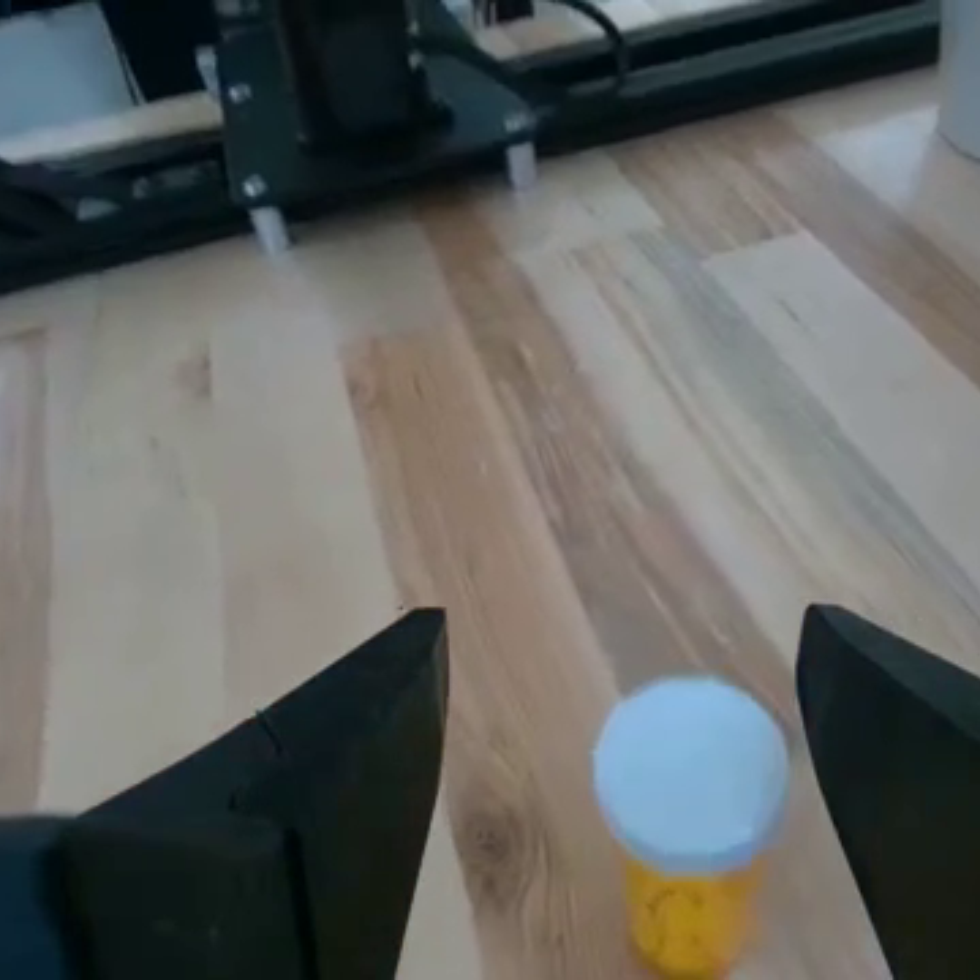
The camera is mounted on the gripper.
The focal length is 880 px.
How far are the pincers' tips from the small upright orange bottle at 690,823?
2.6 centimeters
